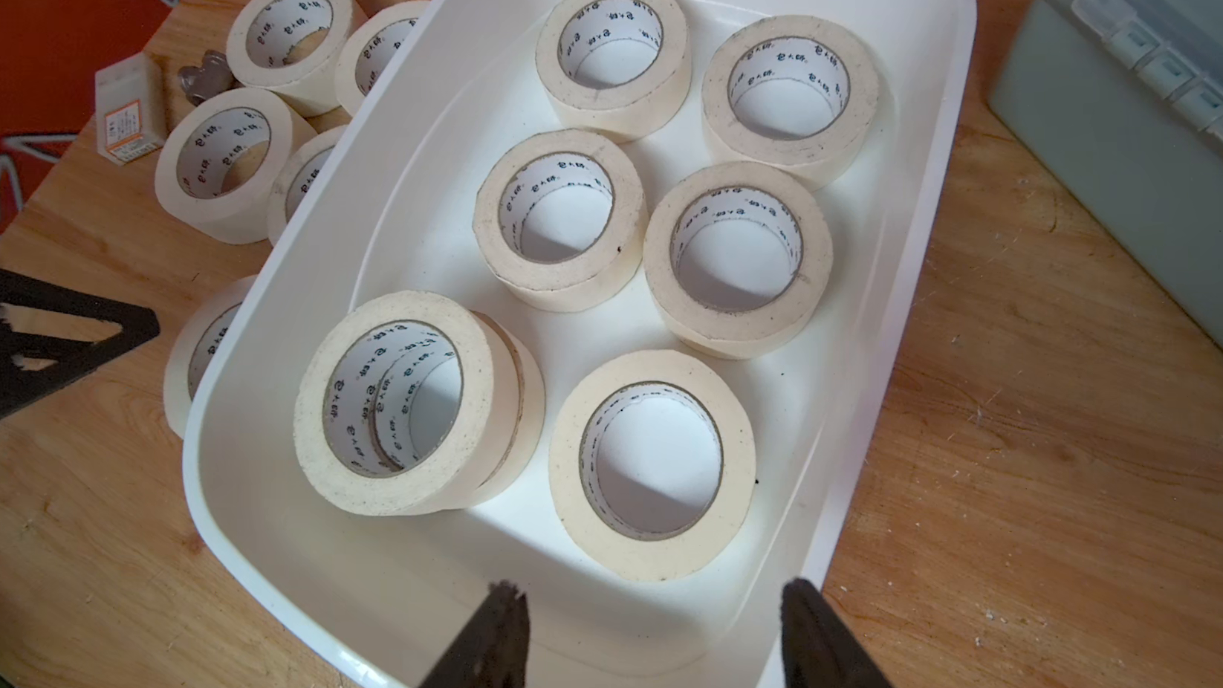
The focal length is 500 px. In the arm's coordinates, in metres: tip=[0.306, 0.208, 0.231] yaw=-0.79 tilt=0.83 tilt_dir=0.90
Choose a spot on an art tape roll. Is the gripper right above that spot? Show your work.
Art tape roll: pixel (617, 98)
Where the gripper would land: (695, 558)
Gap right in the picture: about -0.048 m
Gap up in the picture: about 0.278 m
Picture right, in the arm's axes = (cos(yaw), sin(yaw)) = (cos(-0.79), sin(-0.79)) = (0.704, -0.710)
Picture up, in the arm's axes = (-sin(yaw), cos(yaw)) = (0.710, 0.704)
Move = gap right * picture right + gap up * picture up = -0.048 * (0.704, -0.710) + 0.278 * (0.710, 0.704) = (0.164, 0.230) m
Target = tip + move = (0.306, 0.208) + (0.164, 0.230) = (0.470, 0.438) m
Distance to move = sqrt(0.164^2 + 0.230^2) = 0.282 m
Lined up (within 0.02 m)? 0.282 >= 0.02, so no
